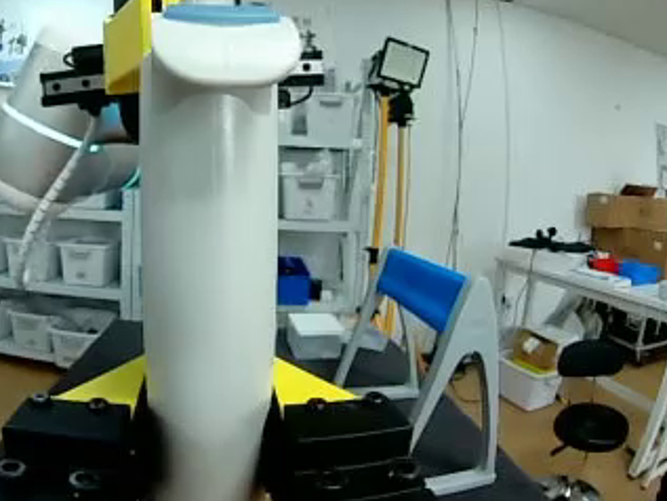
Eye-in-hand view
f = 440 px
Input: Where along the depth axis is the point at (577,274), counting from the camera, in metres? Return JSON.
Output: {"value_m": 2.083}
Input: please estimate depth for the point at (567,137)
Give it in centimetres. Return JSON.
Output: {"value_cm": 316.5}
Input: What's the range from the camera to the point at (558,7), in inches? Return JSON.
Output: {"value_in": 113.9}
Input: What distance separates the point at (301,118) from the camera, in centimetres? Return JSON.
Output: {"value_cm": 227.6}
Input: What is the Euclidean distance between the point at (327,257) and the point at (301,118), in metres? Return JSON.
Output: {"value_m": 0.932}
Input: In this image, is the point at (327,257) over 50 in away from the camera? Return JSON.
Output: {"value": true}
